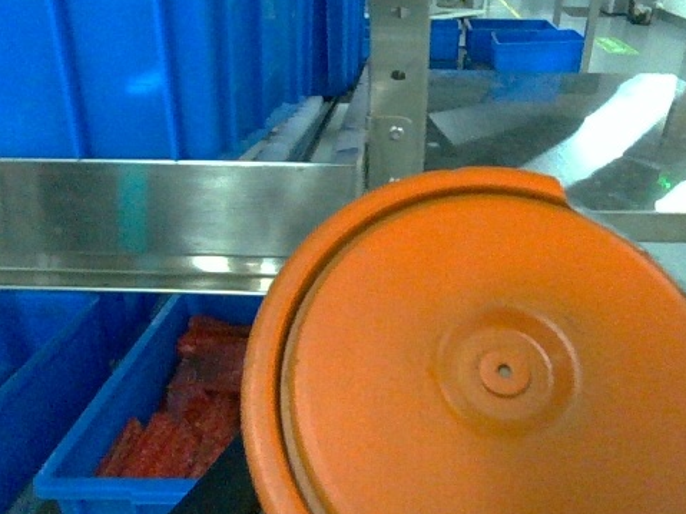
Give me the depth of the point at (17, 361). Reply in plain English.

Around 1.120 m.

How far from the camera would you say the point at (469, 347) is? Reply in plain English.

Looks like 0.074 m.

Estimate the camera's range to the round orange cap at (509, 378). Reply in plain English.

Roughly 0.073 m from the viewpoint.

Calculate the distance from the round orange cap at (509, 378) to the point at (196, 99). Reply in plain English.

I'd say 0.346 m.

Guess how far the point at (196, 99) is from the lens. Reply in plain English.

Around 0.377 m.

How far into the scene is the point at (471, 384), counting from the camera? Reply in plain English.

Its depth is about 0.073 m.

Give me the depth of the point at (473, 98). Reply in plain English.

Close to 0.963 m.

